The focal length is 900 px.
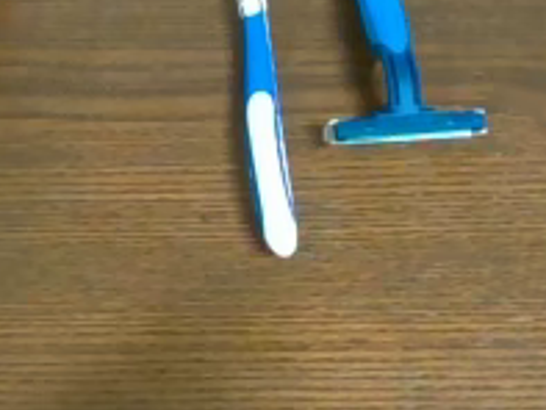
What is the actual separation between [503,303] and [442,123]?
54 millimetres

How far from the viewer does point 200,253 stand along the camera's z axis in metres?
0.237

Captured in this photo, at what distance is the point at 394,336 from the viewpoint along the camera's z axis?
0.226m

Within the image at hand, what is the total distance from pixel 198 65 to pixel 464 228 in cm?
9.3

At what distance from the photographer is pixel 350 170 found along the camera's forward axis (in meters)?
0.253

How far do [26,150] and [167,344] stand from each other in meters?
0.074

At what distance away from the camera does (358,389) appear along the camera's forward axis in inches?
8.55

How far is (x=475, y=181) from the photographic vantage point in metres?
0.252

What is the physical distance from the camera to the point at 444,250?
239mm

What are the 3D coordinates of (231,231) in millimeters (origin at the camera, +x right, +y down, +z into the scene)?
(-12, 7, 241)

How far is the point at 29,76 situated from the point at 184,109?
0.050 metres

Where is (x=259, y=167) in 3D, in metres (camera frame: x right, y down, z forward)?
(-0.004, -0.010, 0.242)

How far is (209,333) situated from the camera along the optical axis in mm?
224

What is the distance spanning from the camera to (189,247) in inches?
9.34

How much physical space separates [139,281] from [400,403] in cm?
7.1

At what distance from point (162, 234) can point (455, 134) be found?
0.283 ft

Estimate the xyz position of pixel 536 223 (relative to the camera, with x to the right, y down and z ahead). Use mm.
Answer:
(69, 5, 245)

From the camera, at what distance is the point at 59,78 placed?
26.9cm
